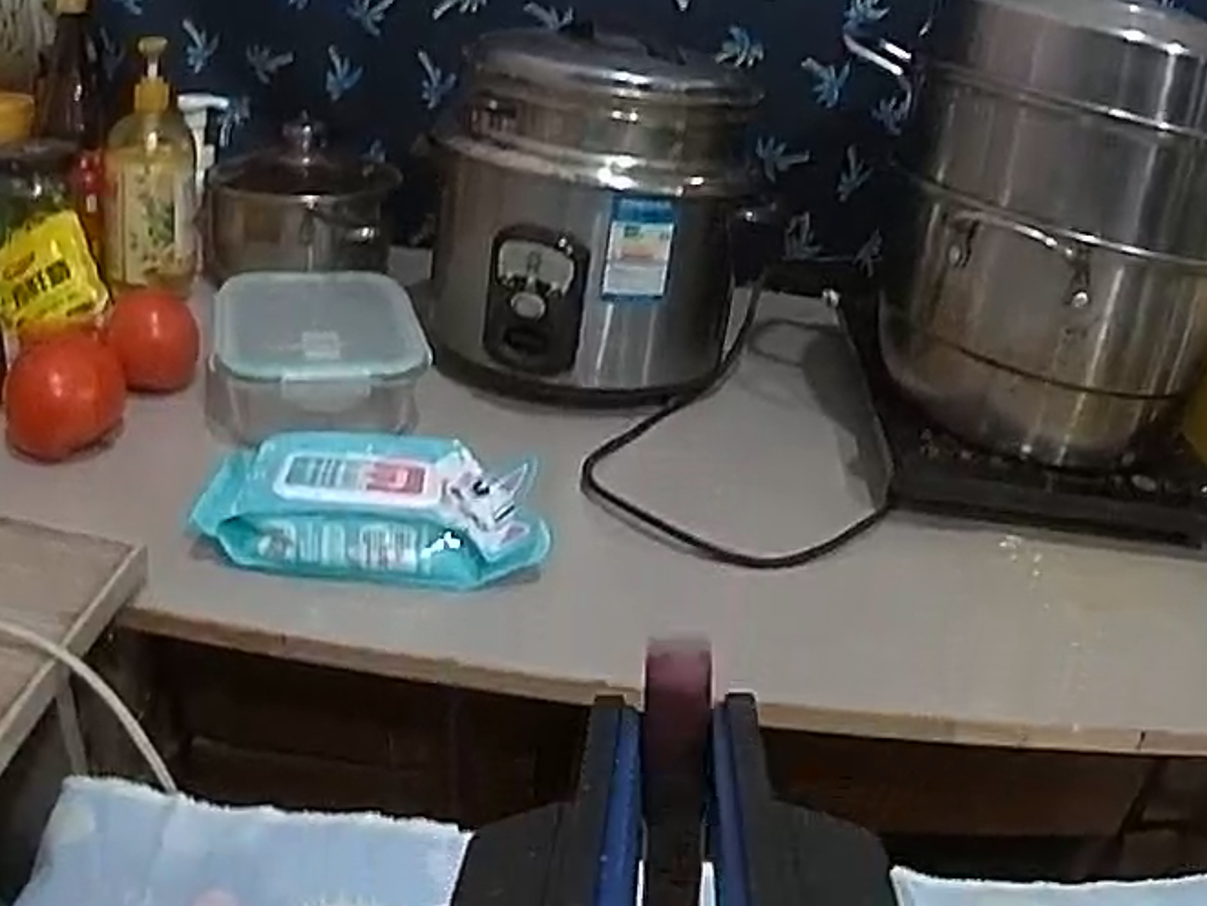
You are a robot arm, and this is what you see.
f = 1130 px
<question>Would it be wrong to deny that the rice cooker is to the left of the wipes pack, from the camera's perspective?</question>
<answer>no</answer>
<question>In a pixel editor, which arrow, right or left, would you hold to drag a marker placed on the wipes pack over to the rice cooker?</question>
<answer>right</answer>
<question>Suppose the image is a map with north at the bottom. Is the rice cooker north of the wipes pack?</question>
<answer>no</answer>
<question>Trimming the picture strip by strip from its top, does the rice cooker survive longer than the wipes pack?</question>
<answer>no</answer>
